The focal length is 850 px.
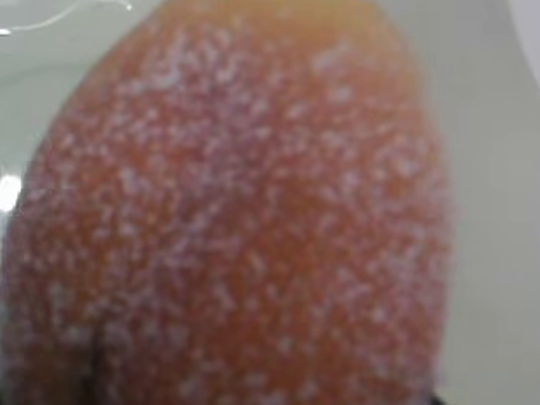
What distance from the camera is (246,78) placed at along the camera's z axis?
0.08 m

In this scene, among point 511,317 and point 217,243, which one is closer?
point 217,243

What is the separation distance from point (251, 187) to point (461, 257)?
15.8 centimetres

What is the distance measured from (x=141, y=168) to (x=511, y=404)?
0.17 m

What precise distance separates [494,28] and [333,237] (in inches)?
6.68

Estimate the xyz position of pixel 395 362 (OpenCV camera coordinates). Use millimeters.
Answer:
(12, 15, 83)

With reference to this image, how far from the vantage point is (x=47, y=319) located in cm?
8.3

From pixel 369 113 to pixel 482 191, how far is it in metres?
0.15

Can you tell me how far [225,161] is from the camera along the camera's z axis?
80 mm

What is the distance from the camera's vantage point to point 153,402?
0.259 feet

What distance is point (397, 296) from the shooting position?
0.08 metres

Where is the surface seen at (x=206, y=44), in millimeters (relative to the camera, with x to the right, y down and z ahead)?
(-6, -16, 83)

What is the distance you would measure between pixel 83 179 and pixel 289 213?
0.02 metres

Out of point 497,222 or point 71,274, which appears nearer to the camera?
point 71,274

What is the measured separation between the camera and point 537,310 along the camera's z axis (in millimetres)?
229

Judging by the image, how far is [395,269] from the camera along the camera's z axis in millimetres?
82

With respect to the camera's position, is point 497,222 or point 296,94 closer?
point 296,94

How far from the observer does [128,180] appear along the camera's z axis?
0.08 meters

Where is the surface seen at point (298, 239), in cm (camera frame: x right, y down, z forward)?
(0.3, 0.3, 7.9)

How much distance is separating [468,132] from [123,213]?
0.16m

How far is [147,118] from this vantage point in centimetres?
8.2
